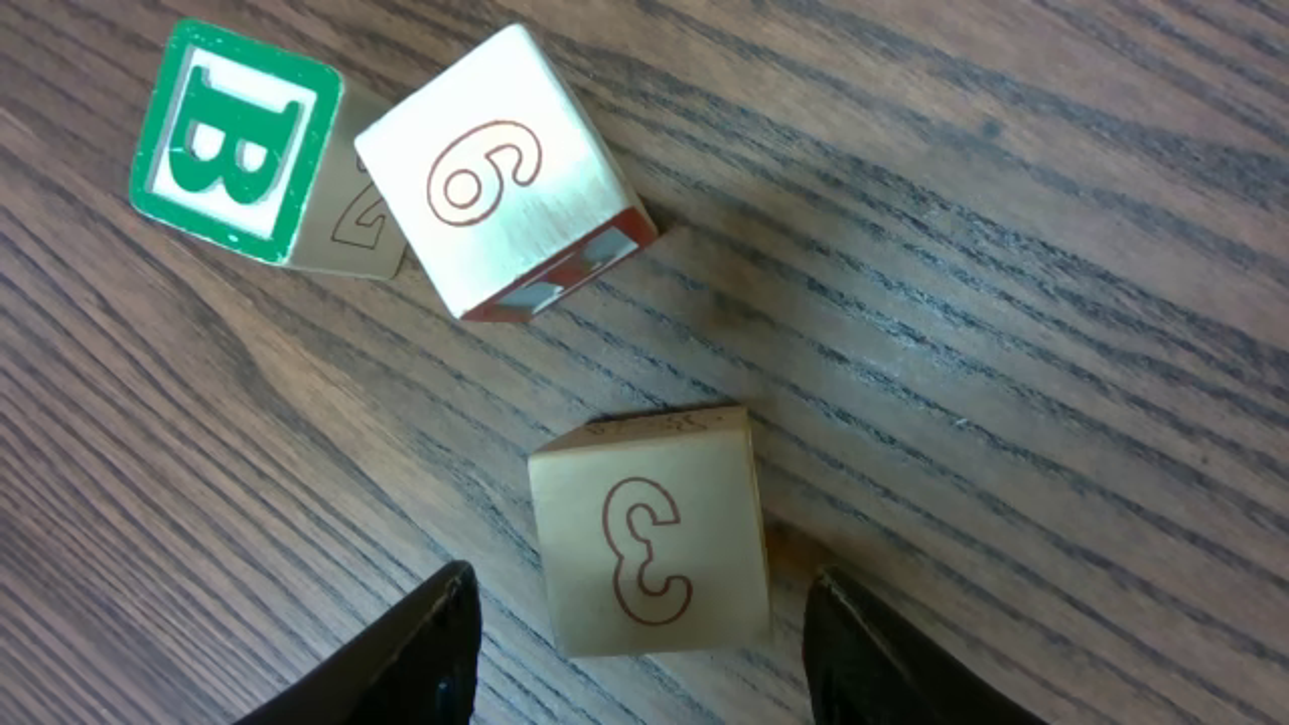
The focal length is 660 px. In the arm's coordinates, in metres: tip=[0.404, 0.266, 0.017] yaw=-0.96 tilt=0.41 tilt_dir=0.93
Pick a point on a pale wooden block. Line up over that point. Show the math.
Pale wooden block: at (516, 210)
Going straight down, the gripper lands at: (637, 599)
Gap right in the picture ≈ -0.015 m
Gap up in the picture ≈ 0.055 m
Picture right, in the arm's axes = (cos(yaw), sin(yaw)) = (cos(-0.96), sin(-0.96)) = (0.574, -0.819)
Picture up, in the arm's axes = (-sin(yaw), cos(yaw)) = (0.819, 0.574)
Move = gap right × picture right + gap up × picture up = -0.015 × (0.574, -0.819) + 0.055 × (0.819, 0.574) = (0.036, 0.044) m
Target = tip + move = (0.404, 0.266) + (0.036, 0.044) = (0.440, 0.310) m
Distance to move = √(0.036² + 0.044²) = 0.057 m
Lined up to begin with (within 0.02 m)? 0.057 ≥ 0.02, so no
